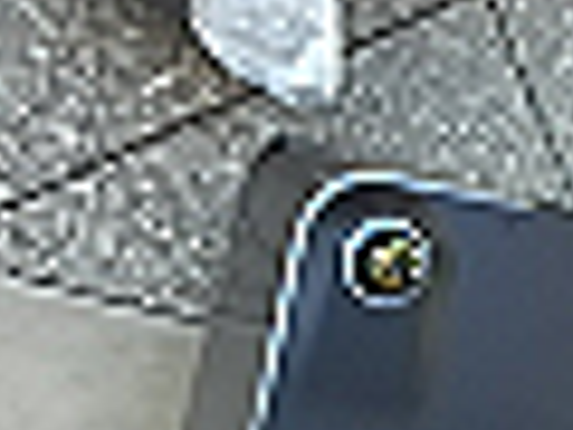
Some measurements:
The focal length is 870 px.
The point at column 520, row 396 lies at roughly 56 centimetres from the camera.
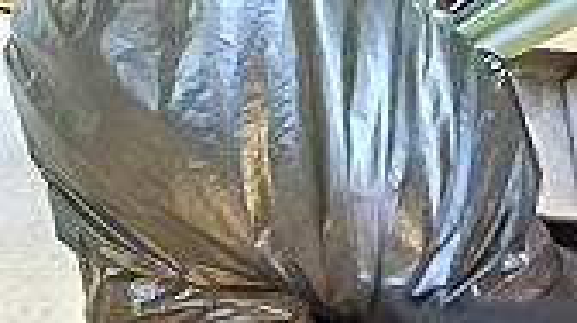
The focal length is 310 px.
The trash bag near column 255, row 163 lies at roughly 13 centimetres from the camera.
